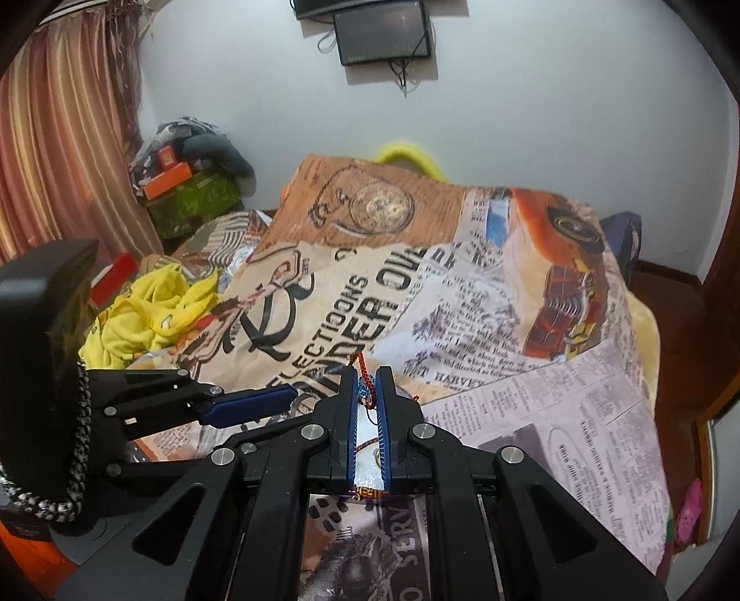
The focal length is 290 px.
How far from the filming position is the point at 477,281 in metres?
0.328

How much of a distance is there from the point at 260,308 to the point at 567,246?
21.06 inches

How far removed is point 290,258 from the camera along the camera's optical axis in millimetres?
496

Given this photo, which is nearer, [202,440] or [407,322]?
[202,440]

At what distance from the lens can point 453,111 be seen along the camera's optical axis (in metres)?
0.988

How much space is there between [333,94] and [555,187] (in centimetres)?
114.2

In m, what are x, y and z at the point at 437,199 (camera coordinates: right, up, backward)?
(0.179, 0.250, -0.620)

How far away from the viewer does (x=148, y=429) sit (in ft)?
0.341

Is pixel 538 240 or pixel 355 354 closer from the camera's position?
pixel 355 354

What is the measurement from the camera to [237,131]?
133.0 cm

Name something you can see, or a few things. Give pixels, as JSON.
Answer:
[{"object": "red cord bracelet", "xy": [363, 370]}]

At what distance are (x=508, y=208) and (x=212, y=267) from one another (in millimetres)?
890

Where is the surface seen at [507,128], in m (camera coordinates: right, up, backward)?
(0.641, 0.775, -0.952)

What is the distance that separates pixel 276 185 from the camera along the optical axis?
5.031ft

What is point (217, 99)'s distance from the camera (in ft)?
3.917

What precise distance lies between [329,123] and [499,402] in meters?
1.413

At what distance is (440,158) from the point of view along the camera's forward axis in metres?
1.167

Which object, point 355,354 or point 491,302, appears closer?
point 355,354
